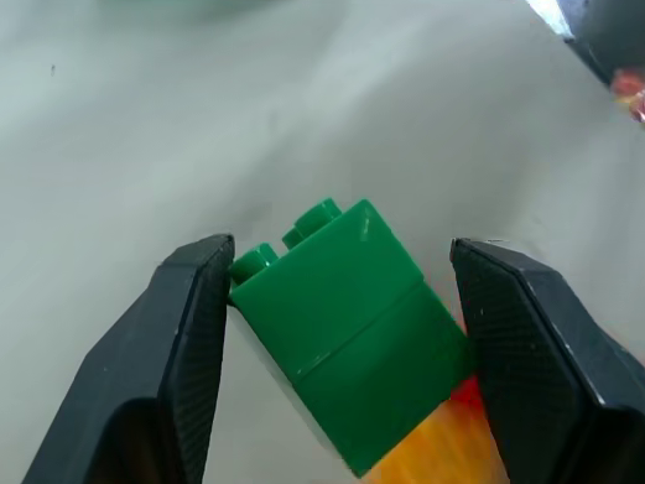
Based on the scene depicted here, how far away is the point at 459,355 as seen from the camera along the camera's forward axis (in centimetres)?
9.2

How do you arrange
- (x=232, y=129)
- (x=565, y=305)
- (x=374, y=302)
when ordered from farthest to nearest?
(x=232, y=129) → (x=374, y=302) → (x=565, y=305)

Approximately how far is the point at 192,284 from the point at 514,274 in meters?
0.05

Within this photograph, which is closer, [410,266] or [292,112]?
[410,266]

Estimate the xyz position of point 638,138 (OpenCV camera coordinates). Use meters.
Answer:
(0.132, -0.044, 0.204)

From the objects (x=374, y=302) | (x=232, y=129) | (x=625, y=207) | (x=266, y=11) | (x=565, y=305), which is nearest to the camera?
(x=565, y=305)

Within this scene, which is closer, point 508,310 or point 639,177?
point 508,310

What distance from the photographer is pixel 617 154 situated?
0.20 m

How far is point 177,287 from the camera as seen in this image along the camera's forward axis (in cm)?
7.6

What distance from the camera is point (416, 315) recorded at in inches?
3.61

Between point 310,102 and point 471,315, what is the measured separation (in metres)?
0.17

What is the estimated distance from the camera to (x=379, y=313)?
0.09 metres

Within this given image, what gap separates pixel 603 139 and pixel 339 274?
169 millimetres

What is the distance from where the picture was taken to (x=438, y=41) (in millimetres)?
260

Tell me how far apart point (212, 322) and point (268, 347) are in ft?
0.04

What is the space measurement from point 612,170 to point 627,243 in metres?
0.04

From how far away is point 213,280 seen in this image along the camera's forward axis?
0.09 meters

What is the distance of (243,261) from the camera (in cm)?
9.9

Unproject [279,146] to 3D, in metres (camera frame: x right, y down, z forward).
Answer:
(-0.020, -0.044, 0.224)

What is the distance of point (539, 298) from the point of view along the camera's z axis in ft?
0.24

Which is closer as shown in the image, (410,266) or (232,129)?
(410,266)

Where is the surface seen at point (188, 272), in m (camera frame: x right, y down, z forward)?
(-0.022, 0.005, 0.082)

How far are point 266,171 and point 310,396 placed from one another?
0.14 m
